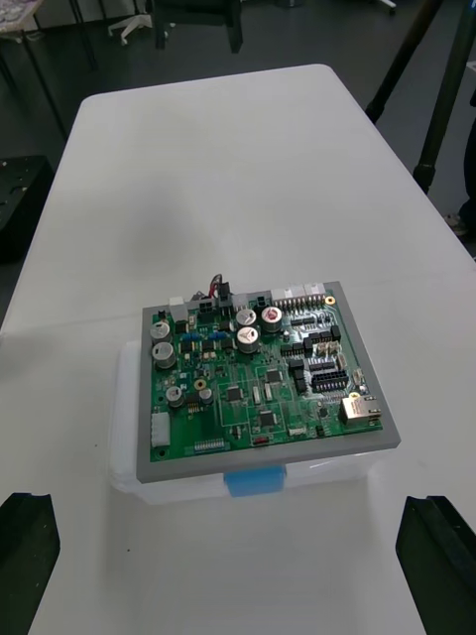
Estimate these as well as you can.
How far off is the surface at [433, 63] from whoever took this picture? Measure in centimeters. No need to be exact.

283

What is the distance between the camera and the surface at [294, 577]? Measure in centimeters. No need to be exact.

35

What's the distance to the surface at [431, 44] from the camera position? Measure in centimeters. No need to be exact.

306

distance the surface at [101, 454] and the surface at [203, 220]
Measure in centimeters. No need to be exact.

43

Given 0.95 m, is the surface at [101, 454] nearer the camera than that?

Yes.

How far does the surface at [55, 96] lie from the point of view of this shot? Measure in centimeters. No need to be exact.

304

